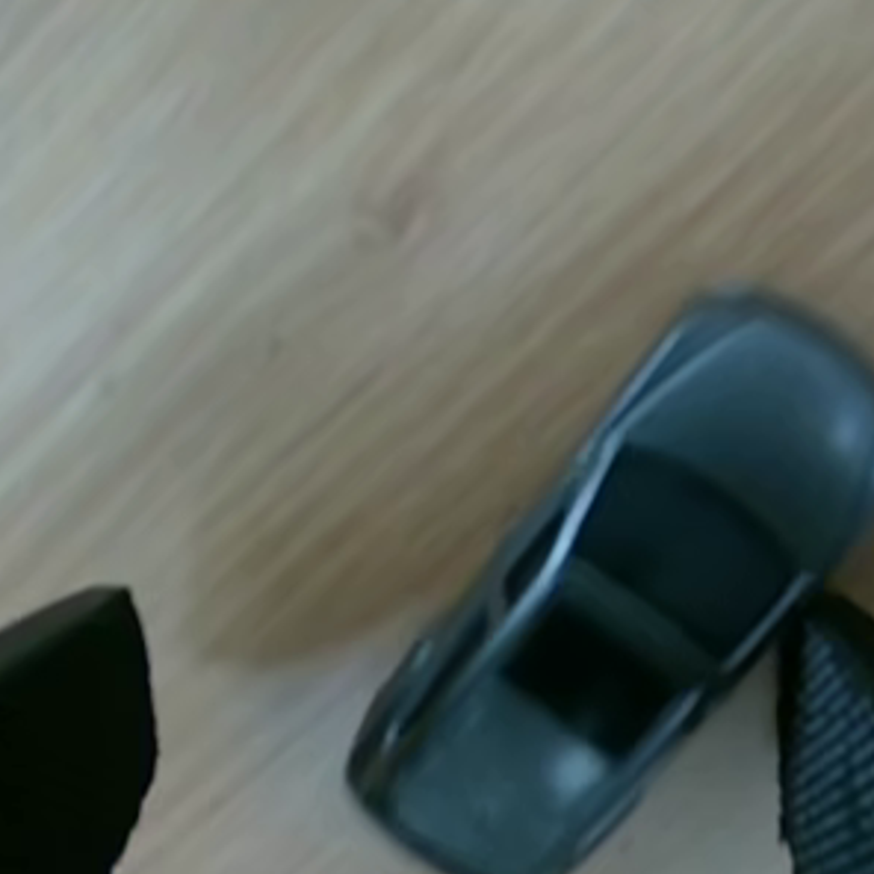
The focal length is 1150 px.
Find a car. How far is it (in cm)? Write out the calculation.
Pixel: (748, 456)
Edge pixels: (423, 857), (842, 338)
Apparent span = √((842 - 423)² + (857 - 338)²) = 667 px
Real span ≈ 6.6 cm
Distance from the camera = focal length × real span / apparent span = 1150 × 6.6 / 667 = 11.4 cm
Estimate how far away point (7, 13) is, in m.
0.126
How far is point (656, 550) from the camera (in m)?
0.108
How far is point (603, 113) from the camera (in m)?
0.118
